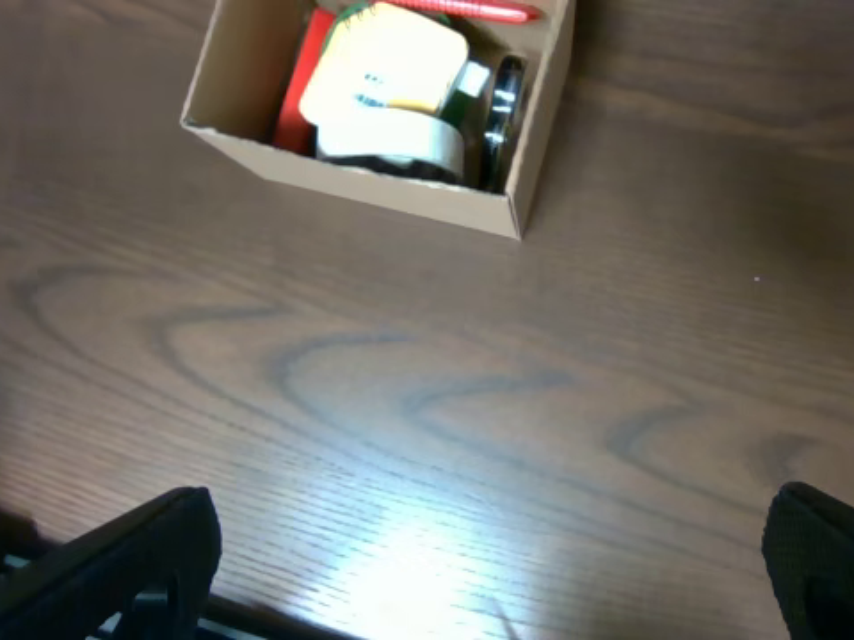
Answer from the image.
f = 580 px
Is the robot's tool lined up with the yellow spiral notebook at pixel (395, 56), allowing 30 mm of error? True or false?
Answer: false
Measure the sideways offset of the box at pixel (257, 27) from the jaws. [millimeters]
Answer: I'd say 142 mm left.
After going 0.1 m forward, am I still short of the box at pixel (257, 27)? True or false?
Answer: true
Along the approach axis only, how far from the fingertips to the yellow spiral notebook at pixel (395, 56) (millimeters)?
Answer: It's 260 mm.
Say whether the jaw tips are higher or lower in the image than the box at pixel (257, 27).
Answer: In the image, the jaw tips appear lower than the box at pixel (257, 27).
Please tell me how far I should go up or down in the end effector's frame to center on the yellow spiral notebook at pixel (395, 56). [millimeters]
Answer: It's 71 mm up in the gripper's frame.
